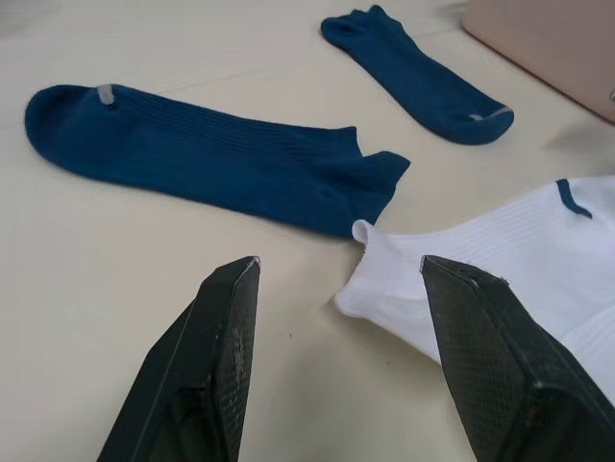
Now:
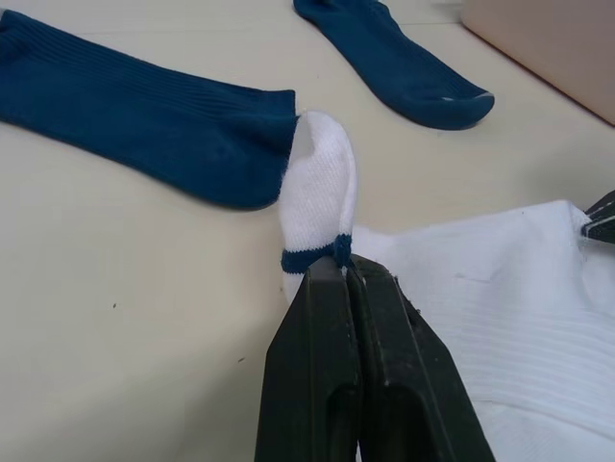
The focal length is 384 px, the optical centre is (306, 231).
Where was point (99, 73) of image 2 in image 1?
[199, 133]
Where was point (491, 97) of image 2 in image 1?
[511, 112]
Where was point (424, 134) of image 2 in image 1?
[462, 151]
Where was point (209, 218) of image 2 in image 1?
[329, 255]
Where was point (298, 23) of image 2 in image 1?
[328, 50]
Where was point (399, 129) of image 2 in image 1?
[442, 150]
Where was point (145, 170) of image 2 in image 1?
[269, 219]
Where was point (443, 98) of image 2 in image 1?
[472, 117]
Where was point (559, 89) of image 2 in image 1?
[559, 89]
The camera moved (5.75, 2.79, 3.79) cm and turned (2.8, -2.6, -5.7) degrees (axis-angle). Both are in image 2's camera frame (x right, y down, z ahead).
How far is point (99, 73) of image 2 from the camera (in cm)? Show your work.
Same point in image 1: (199, 133)
Lens distortion: small
With the camera's turn undone = (199, 133) rotated by (-2.8, 2.6, 5.7) degrees = (228, 145)
Disparity in x = 228 - 99 = 129 px
Pixels from centre = 228 - 306 = -78 px
Depth = (focal length · move right - pixels from centre · move ahead) / disparity = (384 · 5.75 - (-78) · 3.79) / 129 = (2208 - (-295.62)) / 129 = 2503.62 / 129 = 19.4 cm
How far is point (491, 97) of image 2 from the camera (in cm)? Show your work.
Same point in image 1: (511, 112)
Lens distortion: small
With the camera's turn undone = (511, 112) rotated by (-2.8, 2.6, 5.7) degrees = (541, 151)
Disparity in y = 151 - 97 = 54 px
Pixels from centre = 151 - 231 = -80 px
Depth = (focal length · move down - pixels from centre · move ahead) / disparity = (384 · 2.79 - (-80) · 3.79) / 54 = (1071.36 - (-303.2)) / 54 = 1374.56 / 54 = 25.5 cm
